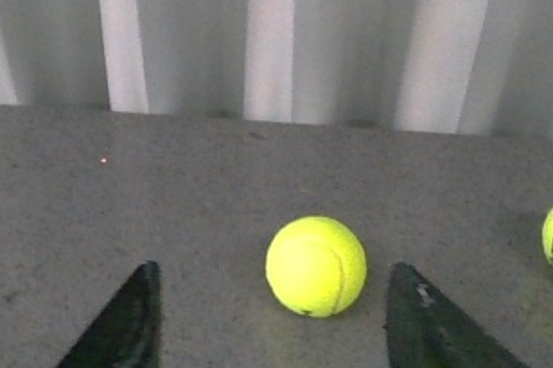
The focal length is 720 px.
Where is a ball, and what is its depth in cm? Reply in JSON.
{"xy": [315, 261], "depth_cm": 46.4}
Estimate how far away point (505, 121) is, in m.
0.67
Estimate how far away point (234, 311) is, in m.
0.51
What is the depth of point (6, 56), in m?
0.70
